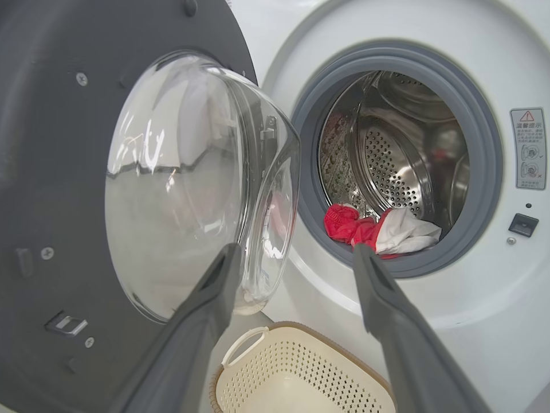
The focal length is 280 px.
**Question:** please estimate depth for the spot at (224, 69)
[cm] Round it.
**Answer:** 28cm

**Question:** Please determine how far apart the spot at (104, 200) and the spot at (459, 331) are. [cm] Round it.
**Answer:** 43cm

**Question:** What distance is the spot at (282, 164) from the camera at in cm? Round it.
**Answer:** 34cm

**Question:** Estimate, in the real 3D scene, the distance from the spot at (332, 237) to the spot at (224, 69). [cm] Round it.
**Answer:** 34cm

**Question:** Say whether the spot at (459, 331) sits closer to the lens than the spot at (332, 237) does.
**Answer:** Yes

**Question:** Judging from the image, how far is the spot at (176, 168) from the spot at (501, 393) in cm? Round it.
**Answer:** 47cm

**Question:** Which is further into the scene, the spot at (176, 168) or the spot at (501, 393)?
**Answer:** The spot at (501, 393)

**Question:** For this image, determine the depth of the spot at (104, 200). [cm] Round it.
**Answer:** 19cm

